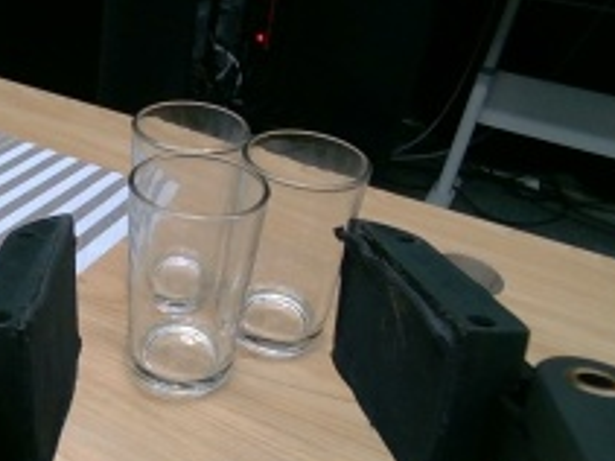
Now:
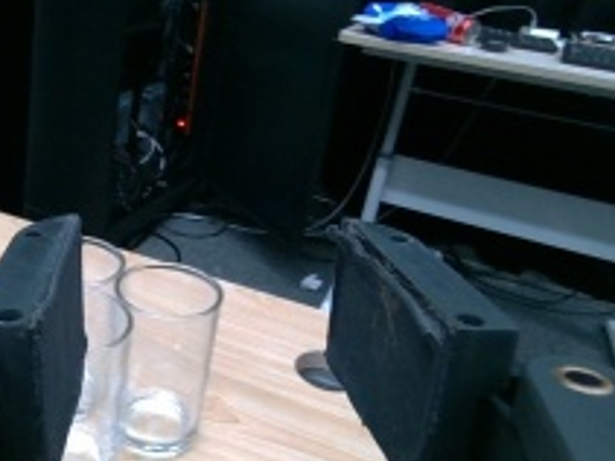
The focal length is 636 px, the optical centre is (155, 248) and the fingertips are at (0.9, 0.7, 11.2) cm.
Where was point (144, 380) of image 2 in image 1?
[263, 275]
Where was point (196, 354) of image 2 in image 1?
[321, 253]
